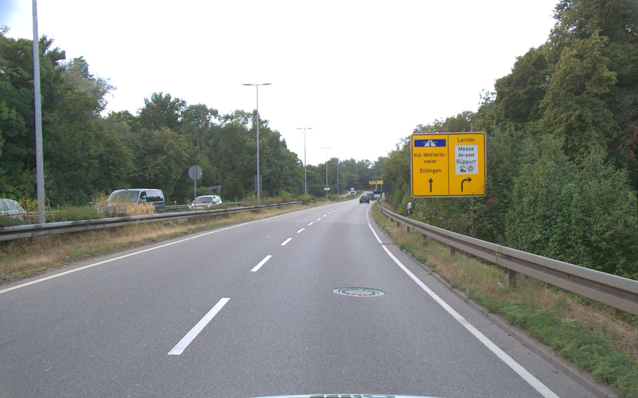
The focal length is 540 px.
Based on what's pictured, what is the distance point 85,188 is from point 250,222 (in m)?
28.7

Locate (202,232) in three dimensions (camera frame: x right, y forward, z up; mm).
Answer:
(-5033, 22244, -1436)

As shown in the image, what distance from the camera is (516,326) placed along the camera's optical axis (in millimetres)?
6450

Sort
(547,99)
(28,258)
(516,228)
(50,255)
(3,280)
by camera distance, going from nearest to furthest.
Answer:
1. (3,280)
2. (28,258)
3. (50,255)
4. (516,228)
5. (547,99)

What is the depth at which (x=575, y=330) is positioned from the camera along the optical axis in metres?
5.72

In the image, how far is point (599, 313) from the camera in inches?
264

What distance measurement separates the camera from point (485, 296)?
783 centimetres

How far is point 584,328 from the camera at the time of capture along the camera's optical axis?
18.8ft

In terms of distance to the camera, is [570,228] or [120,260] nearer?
[120,260]

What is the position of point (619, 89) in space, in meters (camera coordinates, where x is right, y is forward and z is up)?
(12.76, 23.14, 4.39)

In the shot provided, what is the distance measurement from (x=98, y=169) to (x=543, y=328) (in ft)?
173

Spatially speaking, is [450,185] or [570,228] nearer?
[570,228]

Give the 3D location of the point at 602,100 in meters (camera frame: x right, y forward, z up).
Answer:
(11.97, 23.07, 3.91)

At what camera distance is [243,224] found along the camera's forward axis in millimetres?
28404

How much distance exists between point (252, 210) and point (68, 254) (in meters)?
27.2

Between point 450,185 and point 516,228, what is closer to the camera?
point 516,228

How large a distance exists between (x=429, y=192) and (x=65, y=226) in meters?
12.2

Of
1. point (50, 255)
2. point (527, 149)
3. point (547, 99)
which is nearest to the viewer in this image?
point (50, 255)

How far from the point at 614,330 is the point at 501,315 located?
162 centimetres

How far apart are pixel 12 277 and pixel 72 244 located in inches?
236

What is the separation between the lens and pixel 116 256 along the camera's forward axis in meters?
13.2

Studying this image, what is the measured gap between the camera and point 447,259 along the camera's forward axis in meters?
12.0

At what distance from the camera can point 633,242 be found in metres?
12.4
